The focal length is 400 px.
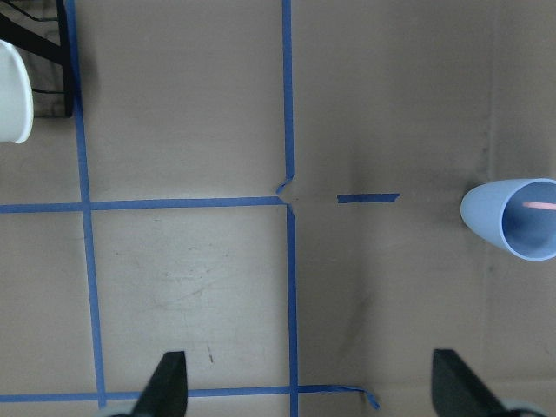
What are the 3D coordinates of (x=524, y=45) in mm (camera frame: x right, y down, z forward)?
(279, -187, 460)

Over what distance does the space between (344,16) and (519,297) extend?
39.9 cm

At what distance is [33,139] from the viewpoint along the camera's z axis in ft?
1.507

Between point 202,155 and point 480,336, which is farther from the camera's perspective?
point 480,336

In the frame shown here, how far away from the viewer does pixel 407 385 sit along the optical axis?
1.665ft

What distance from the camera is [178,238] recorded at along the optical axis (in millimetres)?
478

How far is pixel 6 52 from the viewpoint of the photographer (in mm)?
349

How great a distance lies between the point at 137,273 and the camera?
0.482 metres

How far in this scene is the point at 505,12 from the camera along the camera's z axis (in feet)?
1.494

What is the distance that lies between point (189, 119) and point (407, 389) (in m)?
0.427

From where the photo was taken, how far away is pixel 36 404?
0.499 meters

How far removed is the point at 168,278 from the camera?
48.3cm

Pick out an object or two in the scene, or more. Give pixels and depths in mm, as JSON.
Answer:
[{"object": "cup", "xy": [512, 217], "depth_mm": 465}]

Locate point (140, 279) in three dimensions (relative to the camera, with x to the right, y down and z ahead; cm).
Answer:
(-17.0, 8.6, 48.3)

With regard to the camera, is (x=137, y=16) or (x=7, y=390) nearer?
(x=137, y=16)

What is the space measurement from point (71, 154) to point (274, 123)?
236mm

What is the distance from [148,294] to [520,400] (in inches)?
19.32

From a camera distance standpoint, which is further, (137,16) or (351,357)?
(351,357)
